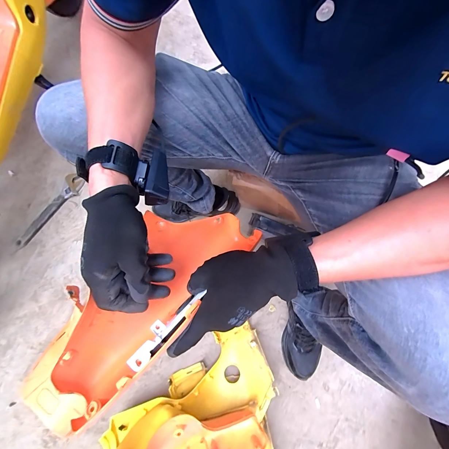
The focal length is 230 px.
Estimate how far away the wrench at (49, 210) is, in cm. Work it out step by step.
Opposite edges: (76, 174), (19, 249)
Actual size across the view ≈ 31.6 cm
Apparent size = √((76 − 19)² + (249 − 174)²) = 94 px
Distance = focal length × actual size ÷ apparent size = 230 × 31.6 ÷ 94 = 77.3 cm
